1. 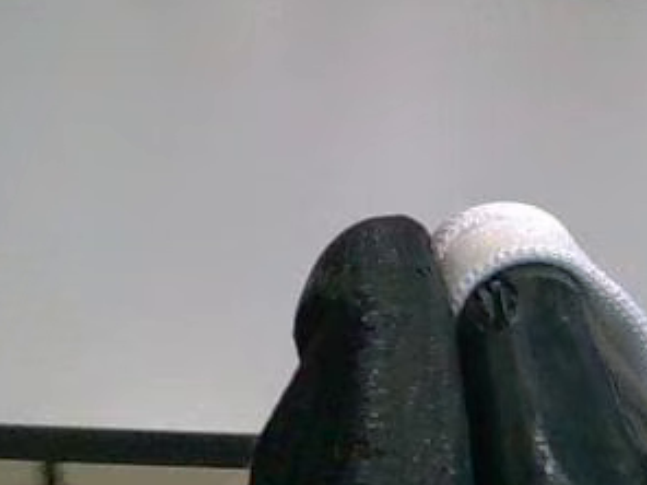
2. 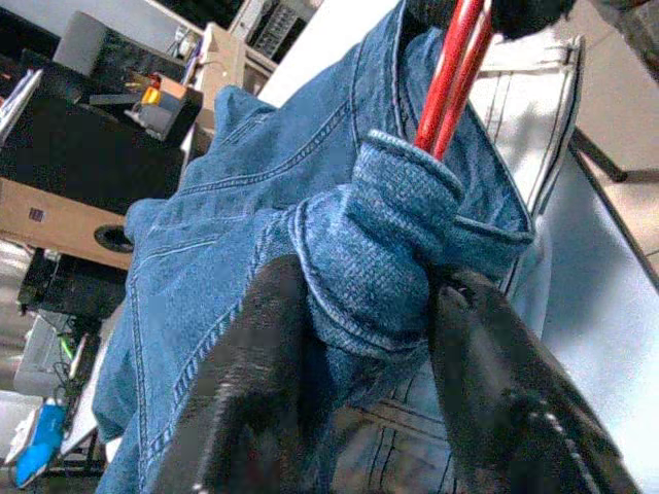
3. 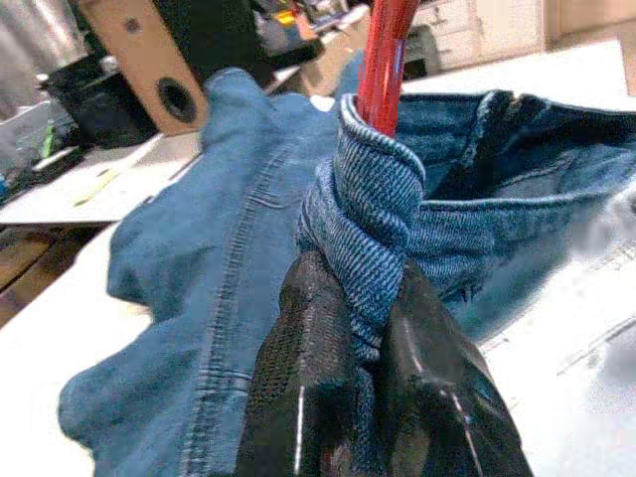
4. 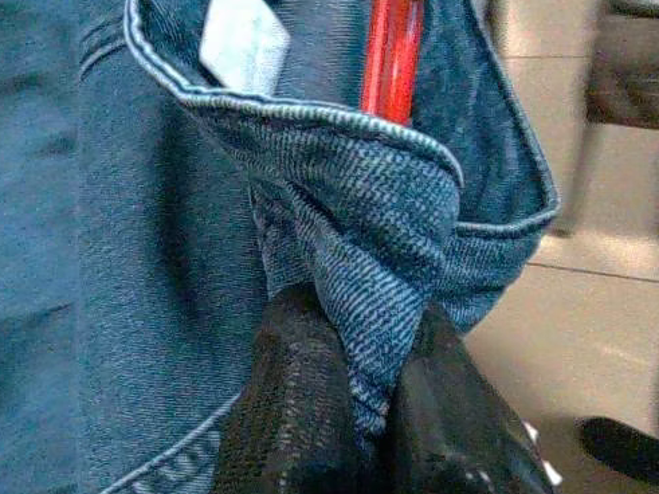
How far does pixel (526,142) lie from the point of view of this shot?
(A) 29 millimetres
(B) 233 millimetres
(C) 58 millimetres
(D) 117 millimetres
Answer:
D
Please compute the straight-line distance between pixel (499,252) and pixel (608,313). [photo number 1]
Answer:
13 millimetres
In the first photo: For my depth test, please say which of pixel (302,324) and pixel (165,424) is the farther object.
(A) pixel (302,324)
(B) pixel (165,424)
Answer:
B
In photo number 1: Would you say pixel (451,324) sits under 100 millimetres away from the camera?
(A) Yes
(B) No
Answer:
A
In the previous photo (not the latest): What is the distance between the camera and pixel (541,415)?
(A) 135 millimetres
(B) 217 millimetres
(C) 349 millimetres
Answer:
B
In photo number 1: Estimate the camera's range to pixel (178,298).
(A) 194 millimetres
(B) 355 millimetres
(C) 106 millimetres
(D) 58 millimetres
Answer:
B
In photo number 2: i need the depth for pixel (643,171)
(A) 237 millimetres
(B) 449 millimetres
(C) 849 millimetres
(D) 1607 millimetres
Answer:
C
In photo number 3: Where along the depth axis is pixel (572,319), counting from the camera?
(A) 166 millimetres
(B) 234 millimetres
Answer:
B
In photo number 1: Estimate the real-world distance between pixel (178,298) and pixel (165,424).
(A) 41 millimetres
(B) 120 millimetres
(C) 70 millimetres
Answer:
C
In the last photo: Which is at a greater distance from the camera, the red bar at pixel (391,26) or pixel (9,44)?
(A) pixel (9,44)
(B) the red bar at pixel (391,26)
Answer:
A
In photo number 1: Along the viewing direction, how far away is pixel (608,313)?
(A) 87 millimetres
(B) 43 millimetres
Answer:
A
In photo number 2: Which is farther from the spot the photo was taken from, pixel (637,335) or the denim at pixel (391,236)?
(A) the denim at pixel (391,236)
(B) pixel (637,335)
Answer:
B
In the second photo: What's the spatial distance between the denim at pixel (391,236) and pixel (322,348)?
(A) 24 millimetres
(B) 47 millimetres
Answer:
A
